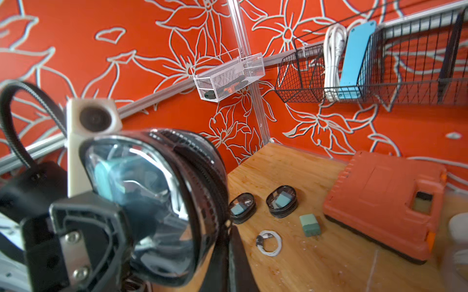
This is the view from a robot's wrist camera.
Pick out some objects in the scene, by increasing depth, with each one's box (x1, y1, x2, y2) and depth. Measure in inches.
light blue box: [338, 21, 377, 99], 14.6 in
orange plastic tool case: [323, 151, 446, 264], 14.9 in
coiled white cable: [323, 19, 367, 102], 15.9 in
green sponge block: [300, 214, 321, 237], 16.8 in
coiled white cable: [257, 230, 282, 257], 18.8 in
white metal basket: [191, 49, 265, 102], 21.8 in

